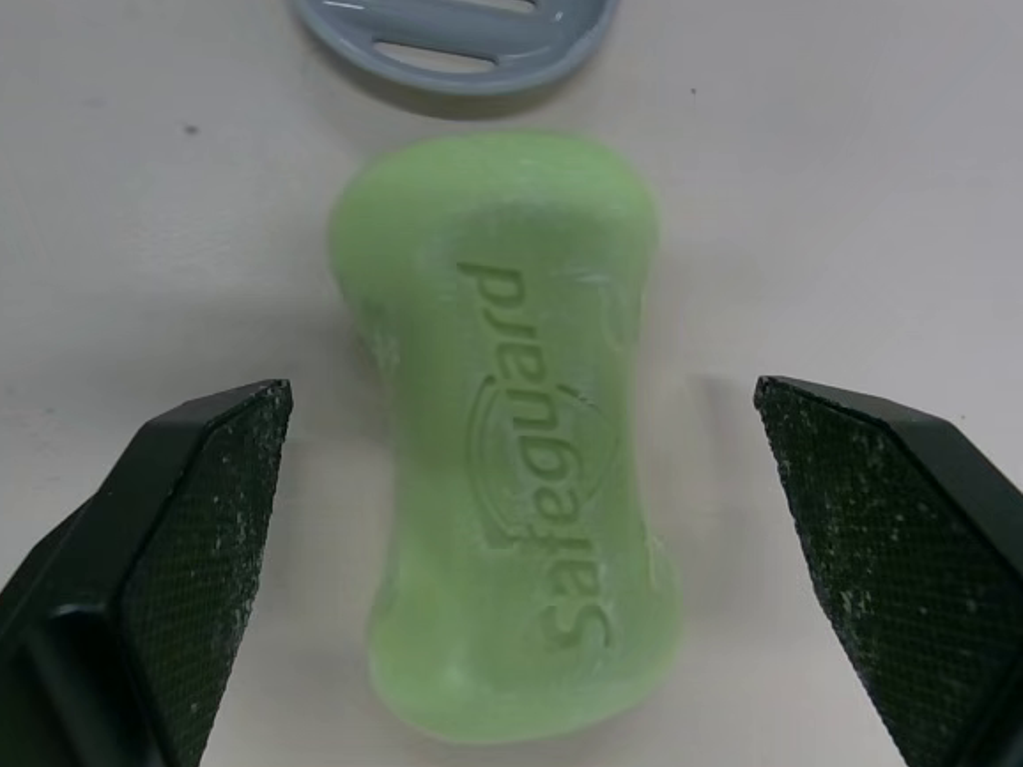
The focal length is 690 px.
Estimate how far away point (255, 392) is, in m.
0.088
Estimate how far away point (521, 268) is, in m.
0.088
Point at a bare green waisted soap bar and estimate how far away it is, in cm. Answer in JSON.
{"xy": [510, 459], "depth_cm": 8.8}
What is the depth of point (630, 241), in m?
0.092
